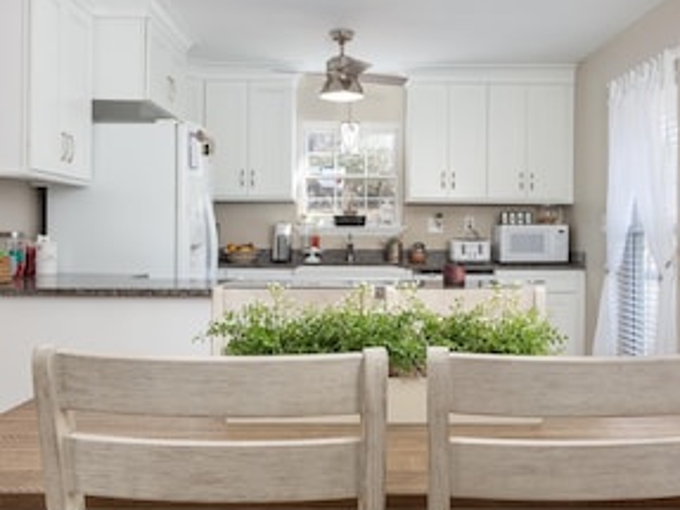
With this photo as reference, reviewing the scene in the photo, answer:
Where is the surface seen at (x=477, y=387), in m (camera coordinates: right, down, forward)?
(0.16, 0.15, 0.93)

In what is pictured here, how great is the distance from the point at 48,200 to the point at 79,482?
3693mm

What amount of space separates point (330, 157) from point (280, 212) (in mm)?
561

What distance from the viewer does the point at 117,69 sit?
4494 millimetres

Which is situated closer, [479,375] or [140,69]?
[479,375]

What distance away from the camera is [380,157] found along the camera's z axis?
631 centimetres

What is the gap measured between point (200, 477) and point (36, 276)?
3.38 meters

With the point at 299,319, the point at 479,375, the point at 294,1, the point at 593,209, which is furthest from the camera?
the point at 593,209

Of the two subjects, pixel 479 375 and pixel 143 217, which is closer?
pixel 479 375

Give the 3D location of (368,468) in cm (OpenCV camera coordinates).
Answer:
(4, 25, 98)

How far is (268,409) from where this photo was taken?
954 millimetres

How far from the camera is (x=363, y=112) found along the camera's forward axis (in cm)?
632

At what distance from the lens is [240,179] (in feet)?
19.5

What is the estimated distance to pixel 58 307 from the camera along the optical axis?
336cm

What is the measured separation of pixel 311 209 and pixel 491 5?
2.39 m

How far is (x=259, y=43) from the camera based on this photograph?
5328 mm

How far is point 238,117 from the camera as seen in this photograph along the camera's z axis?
19.6ft

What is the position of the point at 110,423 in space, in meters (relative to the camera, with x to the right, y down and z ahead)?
(-0.43, 0.32, 1.61)

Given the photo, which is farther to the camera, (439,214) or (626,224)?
(439,214)

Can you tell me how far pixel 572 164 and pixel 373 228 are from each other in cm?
151

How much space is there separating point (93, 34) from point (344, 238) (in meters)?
2.44

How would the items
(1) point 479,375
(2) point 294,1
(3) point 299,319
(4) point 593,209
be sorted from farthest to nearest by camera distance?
1. (4) point 593,209
2. (2) point 294,1
3. (3) point 299,319
4. (1) point 479,375

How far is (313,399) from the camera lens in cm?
95
